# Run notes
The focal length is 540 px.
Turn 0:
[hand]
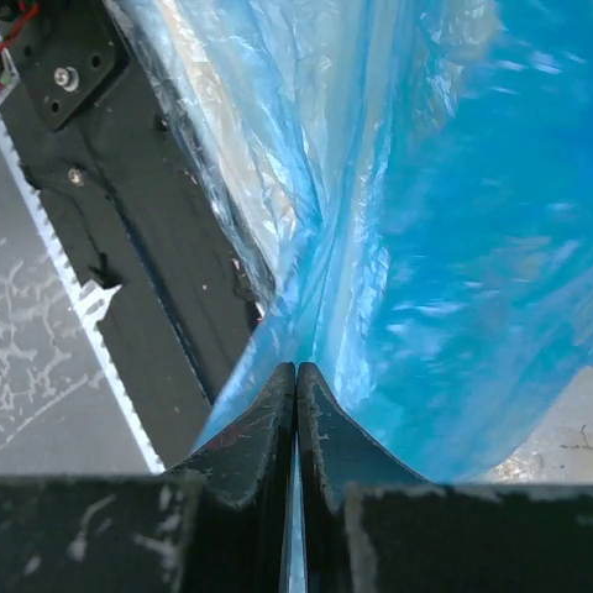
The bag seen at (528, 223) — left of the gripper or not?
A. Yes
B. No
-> B. No
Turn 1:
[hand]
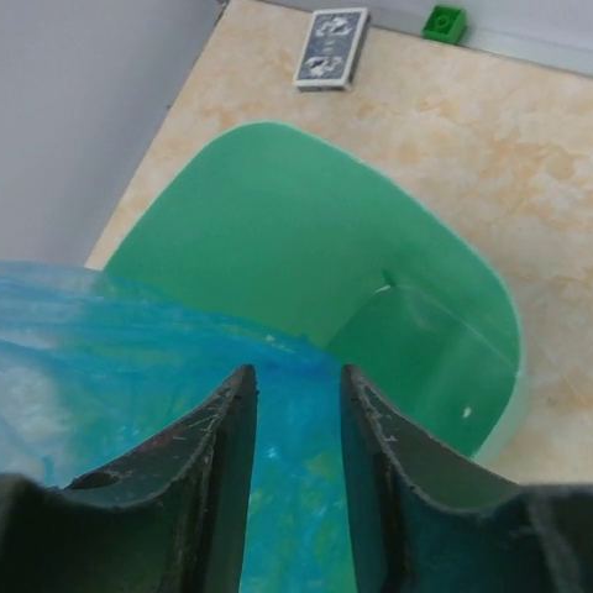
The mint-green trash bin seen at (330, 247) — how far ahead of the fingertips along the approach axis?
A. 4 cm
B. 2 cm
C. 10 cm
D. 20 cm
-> D. 20 cm
